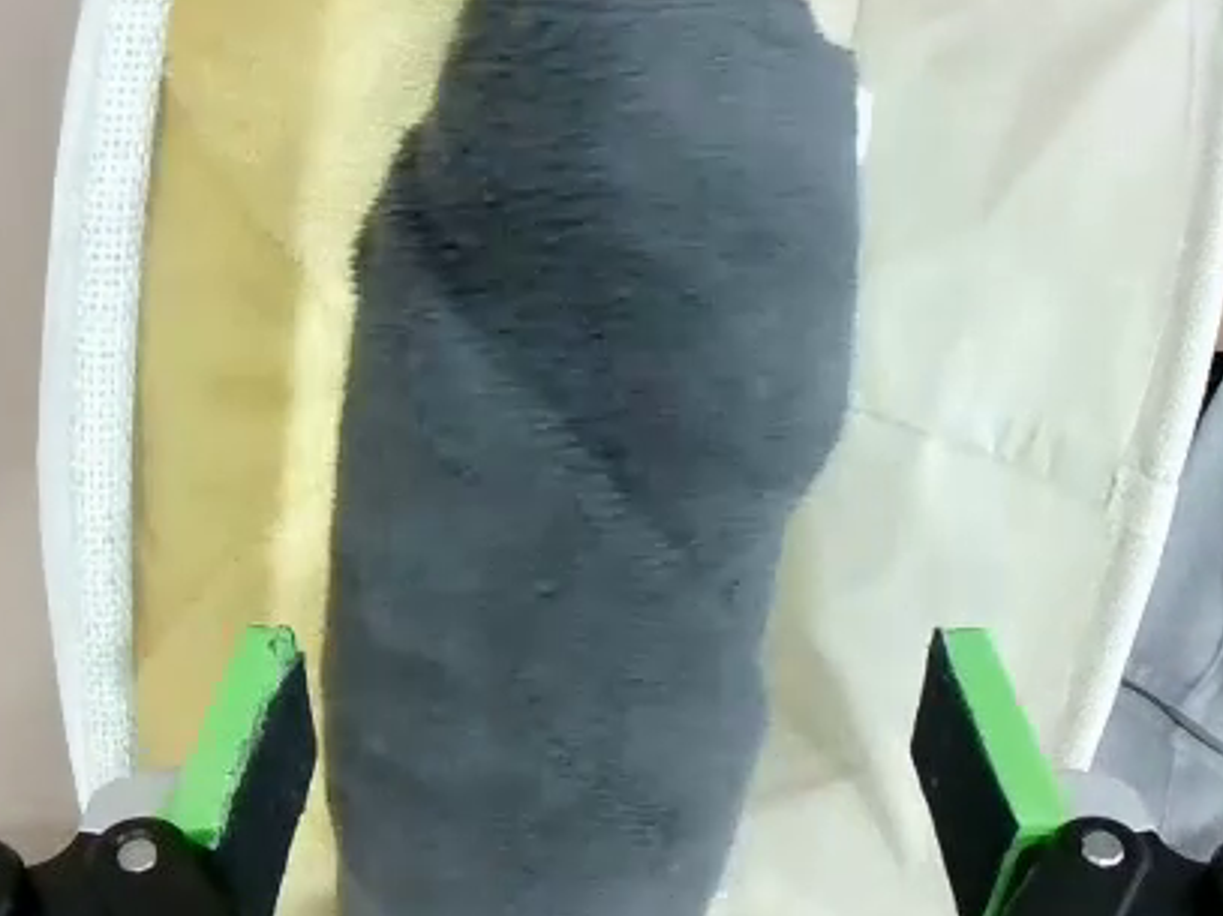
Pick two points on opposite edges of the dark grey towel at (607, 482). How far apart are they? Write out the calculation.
Real span ≈ 7.3 cm
Endpoints: (340, 459), (798, 499)
Span in pixels = √((798 − 340)² + (499 − 459)²) = 460 px
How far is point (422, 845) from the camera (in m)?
0.173
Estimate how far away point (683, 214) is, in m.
0.152
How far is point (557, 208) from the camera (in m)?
0.152
